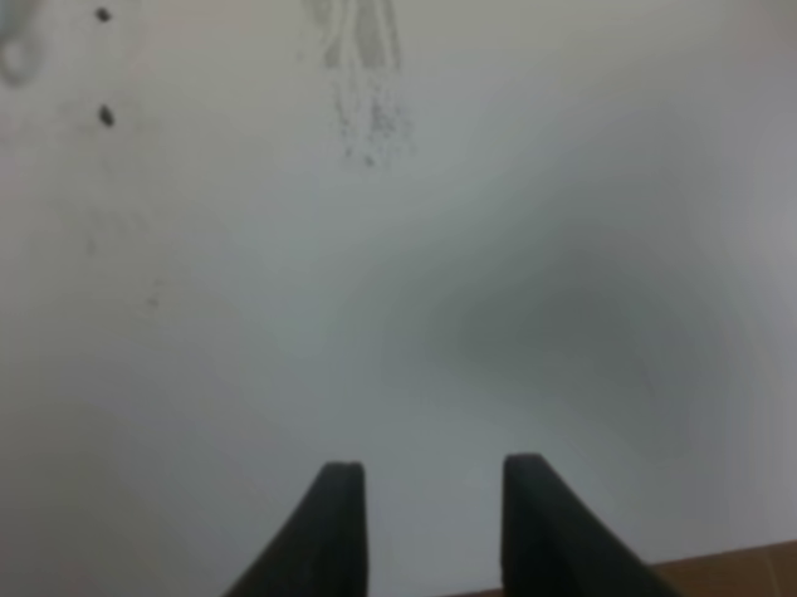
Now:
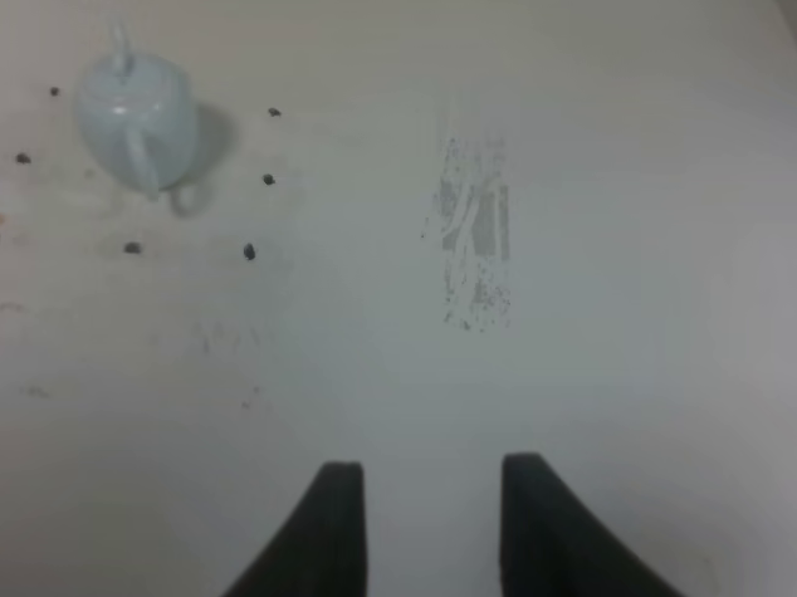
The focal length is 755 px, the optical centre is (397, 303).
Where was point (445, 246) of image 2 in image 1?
[328, 64]
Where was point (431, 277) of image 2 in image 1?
[319, 107]
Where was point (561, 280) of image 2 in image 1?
[463, 83]
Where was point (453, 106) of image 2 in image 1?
out of view
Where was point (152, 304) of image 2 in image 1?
[12, 204]
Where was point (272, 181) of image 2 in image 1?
[107, 16]
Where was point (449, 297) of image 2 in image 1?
[343, 129]
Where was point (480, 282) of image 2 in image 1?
[375, 103]
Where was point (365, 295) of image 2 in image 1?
[249, 146]
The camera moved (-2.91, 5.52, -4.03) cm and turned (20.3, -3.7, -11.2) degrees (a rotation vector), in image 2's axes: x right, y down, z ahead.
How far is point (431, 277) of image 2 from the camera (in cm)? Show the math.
Same point in image 1: (319, 107)
Lens distortion: small
With the camera's turn undone = (319, 107) rotated by (-20.3, 3.7, 11.2) degrees = (382, 371)
Disparity in y = 371 - 277 = 94 px
Pixels from centre = 371 - 303 = 68 px
Depth = (focal length * move down - pixels from centre * move ahead) / disparity = (755 * 5.52 - 68 * (-4.03)) / 94 = (4167.6 - (-274.04)) / 94 = 4441.64 / 94 = 47.3 cm
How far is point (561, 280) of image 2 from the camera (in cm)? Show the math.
Same point in image 1: (463, 83)
Lens distortion: small
With the camera's turn undone = (463, 83) rotated by (-20.3, 3.7, 11.2) degrees = (524, 375)
Disparity in y = 375 - 280 = 95 px
Pixels from centre = 375 - 303 = 72 px
Depth = (focal length * move down - pixels from centre * move ahead) / disparity = (755 * 5.52 - 72 * (-4.03)) / 95 = (4167.6 - (-290.16)) / 95 = 4457.76 / 95 = 46.9 cm
